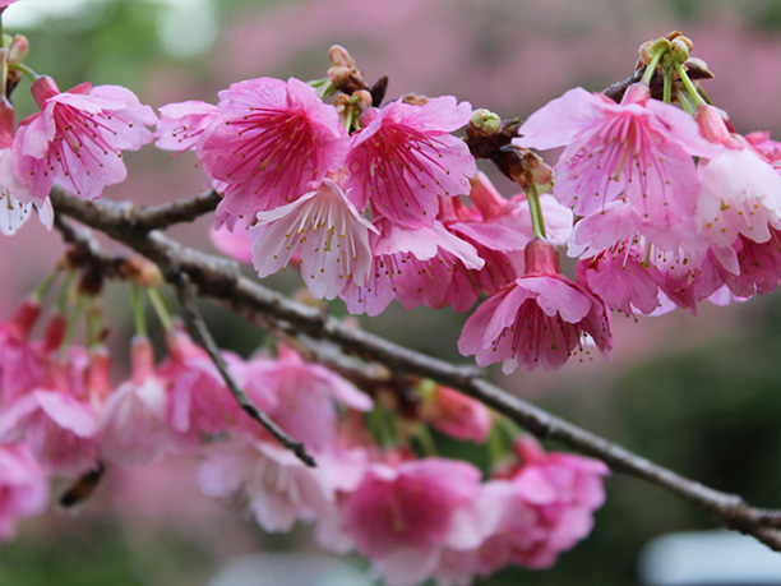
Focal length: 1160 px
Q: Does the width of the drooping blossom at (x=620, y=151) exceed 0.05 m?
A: Nope.
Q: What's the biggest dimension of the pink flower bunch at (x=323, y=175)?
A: Approximately 0.054 m.
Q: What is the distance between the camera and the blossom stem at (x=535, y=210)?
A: Estimated at 0.215 m.
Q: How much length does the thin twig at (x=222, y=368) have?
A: 0.050 m, roughly.
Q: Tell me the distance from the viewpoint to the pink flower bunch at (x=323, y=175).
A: It's about 0.197 m away.
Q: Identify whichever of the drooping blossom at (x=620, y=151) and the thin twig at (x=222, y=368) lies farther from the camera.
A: That would be the thin twig.
